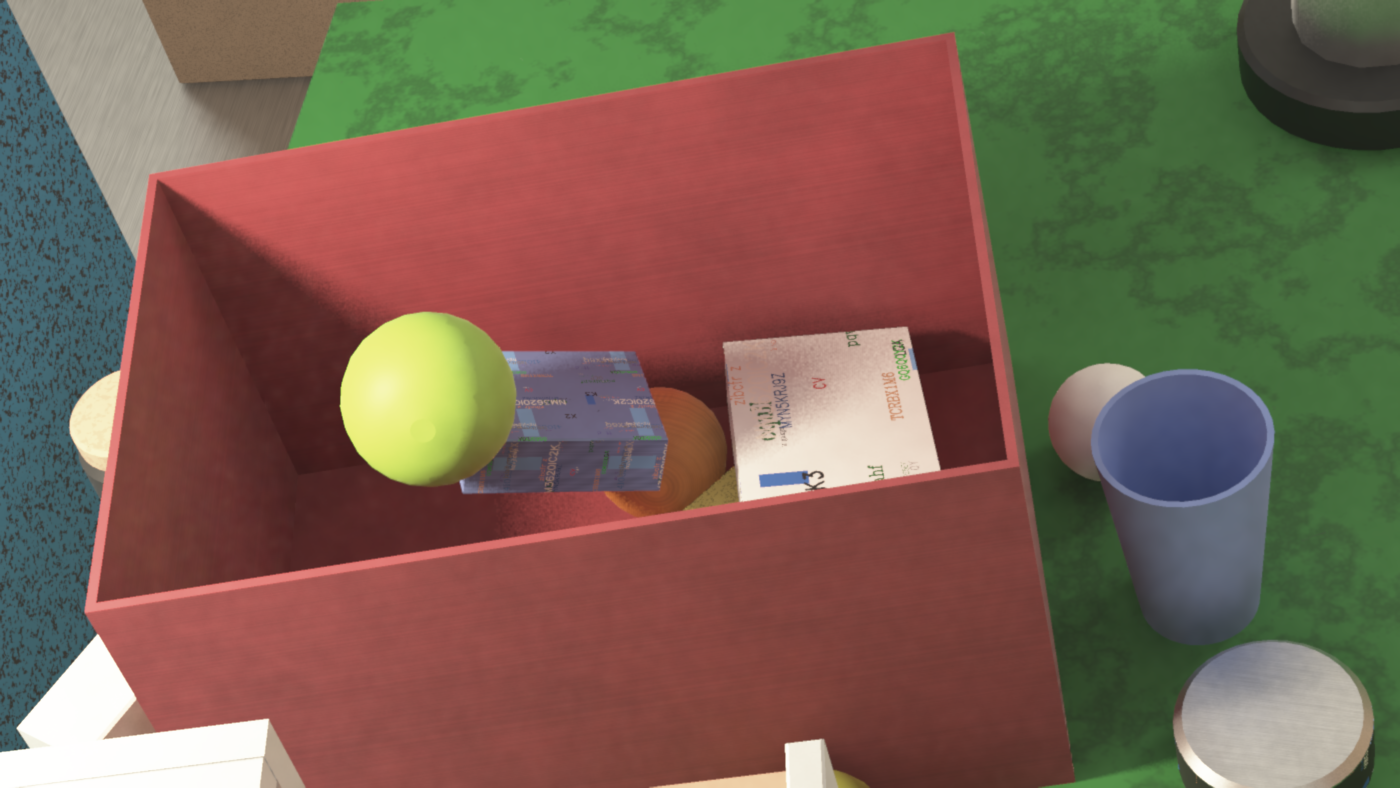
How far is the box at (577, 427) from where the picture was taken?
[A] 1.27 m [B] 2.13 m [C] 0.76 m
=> [A]
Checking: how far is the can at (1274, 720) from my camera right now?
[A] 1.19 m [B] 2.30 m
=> [A]
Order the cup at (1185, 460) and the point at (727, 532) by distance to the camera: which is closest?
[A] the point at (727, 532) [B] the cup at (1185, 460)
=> [A]
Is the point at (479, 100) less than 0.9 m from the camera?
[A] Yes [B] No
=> [B]
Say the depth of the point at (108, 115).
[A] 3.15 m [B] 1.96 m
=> [A]
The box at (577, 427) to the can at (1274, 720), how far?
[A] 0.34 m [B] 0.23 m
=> [A]
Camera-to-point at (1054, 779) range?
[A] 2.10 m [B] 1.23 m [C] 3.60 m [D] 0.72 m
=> [B]
